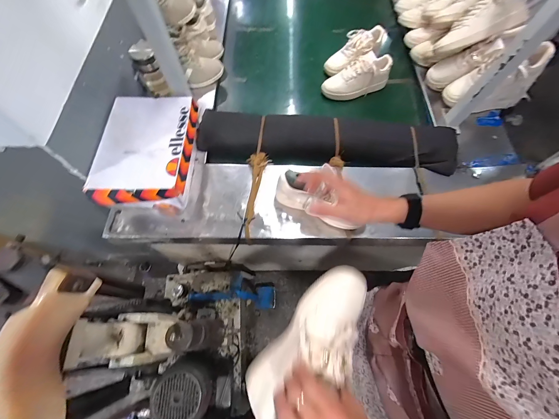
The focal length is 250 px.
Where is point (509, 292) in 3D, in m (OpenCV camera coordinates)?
(0.210, 0.076, 0.231)

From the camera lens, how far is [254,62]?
101.5 cm

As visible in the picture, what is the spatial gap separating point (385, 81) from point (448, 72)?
20.0 centimetres

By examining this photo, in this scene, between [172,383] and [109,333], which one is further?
[172,383]

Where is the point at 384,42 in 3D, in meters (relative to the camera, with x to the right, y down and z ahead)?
(0.424, -0.673, 1.015)

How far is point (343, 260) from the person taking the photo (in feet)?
3.822

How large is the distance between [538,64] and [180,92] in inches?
39.74

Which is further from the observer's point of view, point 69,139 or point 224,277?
point 224,277

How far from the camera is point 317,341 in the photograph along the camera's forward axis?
0.344 meters

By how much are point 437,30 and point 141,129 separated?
103.7 centimetres

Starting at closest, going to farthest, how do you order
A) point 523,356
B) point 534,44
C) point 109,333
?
point 523,356 < point 109,333 < point 534,44

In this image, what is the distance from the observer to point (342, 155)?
0.799 m

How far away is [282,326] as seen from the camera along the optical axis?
1.266 m

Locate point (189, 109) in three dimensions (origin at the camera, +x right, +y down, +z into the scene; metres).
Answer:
(-0.253, -0.279, 0.706)

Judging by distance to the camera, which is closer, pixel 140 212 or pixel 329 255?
pixel 140 212

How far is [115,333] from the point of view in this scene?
1.636 feet

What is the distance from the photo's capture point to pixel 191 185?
74.6 cm

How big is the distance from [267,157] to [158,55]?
0.376 meters

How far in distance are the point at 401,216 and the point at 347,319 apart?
0.189 meters

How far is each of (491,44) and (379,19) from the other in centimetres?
64.9

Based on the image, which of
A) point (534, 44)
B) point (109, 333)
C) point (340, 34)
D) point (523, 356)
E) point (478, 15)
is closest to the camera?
point (523, 356)

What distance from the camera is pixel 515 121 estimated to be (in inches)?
67.29

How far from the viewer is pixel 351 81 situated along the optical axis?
897 mm
